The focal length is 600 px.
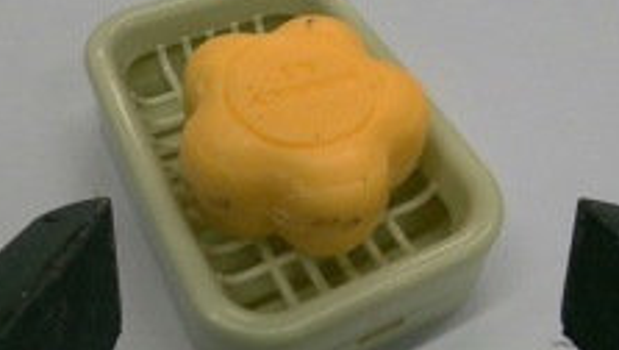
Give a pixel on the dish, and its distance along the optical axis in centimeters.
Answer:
(301,326), 13.4 centimeters

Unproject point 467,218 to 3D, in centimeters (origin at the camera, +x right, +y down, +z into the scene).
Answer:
(4.0, 1.1, 15.4)

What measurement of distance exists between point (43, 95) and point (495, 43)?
17.0 centimetres

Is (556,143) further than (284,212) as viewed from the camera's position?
Yes

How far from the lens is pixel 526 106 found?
220 mm

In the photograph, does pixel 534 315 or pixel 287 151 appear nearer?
pixel 287 151

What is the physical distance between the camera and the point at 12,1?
0.782ft

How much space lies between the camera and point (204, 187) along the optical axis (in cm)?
14.1

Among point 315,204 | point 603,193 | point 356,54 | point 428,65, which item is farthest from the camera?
point 428,65

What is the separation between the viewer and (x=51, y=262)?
7.5cm

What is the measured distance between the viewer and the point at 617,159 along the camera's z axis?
0.207 metres

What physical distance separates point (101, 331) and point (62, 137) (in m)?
0.129

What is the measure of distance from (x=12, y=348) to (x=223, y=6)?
0.513 feet

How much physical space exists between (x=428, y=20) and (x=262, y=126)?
131 millimetres

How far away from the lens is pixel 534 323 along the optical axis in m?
0.170

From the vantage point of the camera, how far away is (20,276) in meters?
0.071

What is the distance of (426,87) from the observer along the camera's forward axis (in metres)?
0.223

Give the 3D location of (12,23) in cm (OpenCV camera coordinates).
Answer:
(-11.6, -5.9, 23.1)
